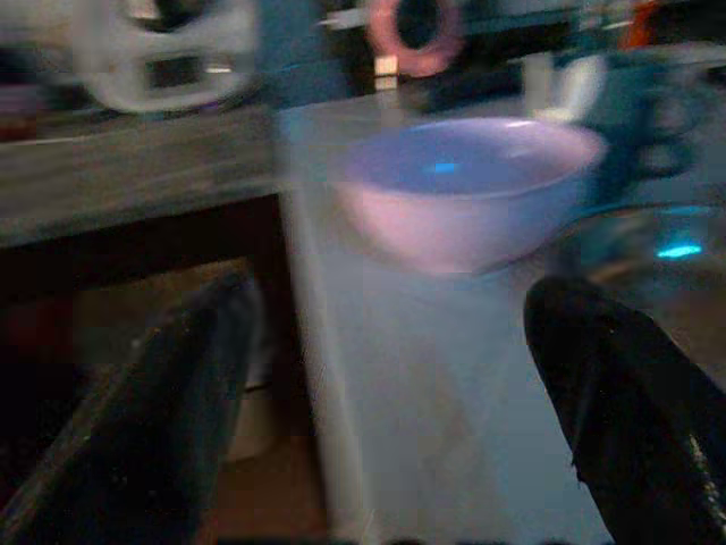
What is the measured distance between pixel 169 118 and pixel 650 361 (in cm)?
81.1

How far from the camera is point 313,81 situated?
2.929 feet

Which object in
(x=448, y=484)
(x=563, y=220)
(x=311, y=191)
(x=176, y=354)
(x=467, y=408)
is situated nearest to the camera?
(x=176, y=354)

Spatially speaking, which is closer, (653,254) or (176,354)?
(176,354)

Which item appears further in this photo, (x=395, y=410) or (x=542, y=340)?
(x=395, y=410)

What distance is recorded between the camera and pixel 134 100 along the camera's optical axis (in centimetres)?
74.4

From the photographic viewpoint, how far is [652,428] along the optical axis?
0.062 m

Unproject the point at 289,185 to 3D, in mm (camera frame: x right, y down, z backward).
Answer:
(-70, -80, -416)

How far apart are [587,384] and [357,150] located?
0.242 m

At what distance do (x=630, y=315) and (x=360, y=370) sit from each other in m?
0.144

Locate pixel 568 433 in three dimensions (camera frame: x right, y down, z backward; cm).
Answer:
(3.6, 2.8, -8.2)

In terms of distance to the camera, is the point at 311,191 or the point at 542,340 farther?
the point at 311,191

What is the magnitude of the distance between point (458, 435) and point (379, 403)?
3.5 centimetres

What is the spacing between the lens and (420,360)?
0.206 metres

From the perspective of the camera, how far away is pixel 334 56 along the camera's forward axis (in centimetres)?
86.8

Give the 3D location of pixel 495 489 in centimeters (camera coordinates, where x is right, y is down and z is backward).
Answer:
(4.1, 7.0, -15.0)

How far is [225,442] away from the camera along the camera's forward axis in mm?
79

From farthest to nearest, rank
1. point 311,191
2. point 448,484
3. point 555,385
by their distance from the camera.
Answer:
point 311,191 → point 448,484 → point 555,385

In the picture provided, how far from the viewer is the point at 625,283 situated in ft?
0.728

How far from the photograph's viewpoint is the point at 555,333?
8.8 centimetres

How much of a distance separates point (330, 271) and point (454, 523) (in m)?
0.165

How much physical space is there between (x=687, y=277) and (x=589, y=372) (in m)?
0.184

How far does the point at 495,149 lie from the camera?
0.293 meters
